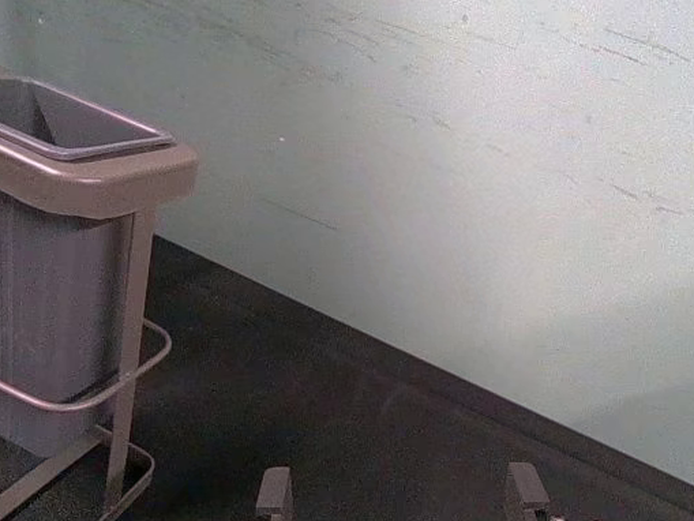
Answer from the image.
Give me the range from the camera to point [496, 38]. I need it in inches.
Close to 23.5 inches.
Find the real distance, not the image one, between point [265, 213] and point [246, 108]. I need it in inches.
I'd say 5.6 inches.
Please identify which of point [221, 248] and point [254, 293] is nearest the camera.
It looks like point [254, 293] is nearer.
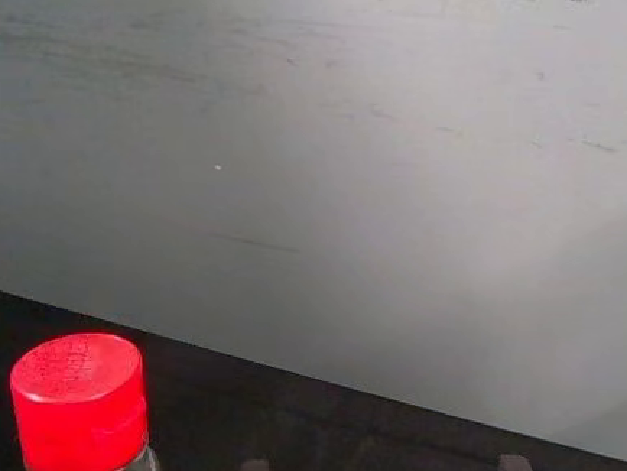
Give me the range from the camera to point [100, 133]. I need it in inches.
Close to 29.3 inches.
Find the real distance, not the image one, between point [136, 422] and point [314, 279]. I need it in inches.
I'd say 22.8 inches.
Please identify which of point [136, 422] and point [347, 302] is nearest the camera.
It looks like point [136, 422] is nearer.
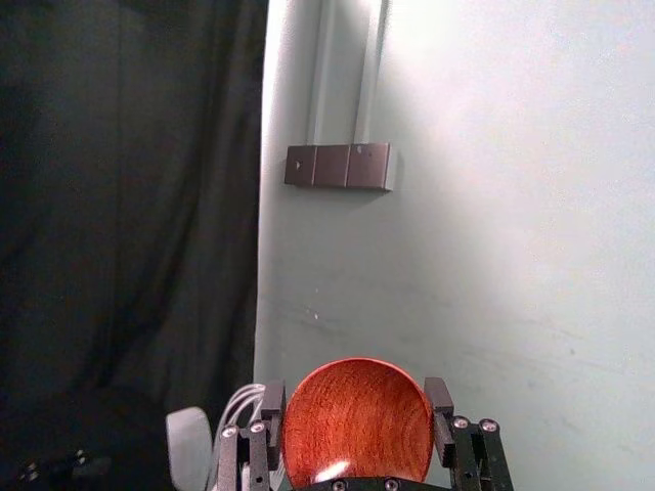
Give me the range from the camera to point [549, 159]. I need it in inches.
Close to 24.9 inches.
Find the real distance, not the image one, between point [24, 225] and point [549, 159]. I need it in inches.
I'd say 34.9 inches.
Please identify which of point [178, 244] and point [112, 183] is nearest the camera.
It looks like point [112, 183] is nearer.
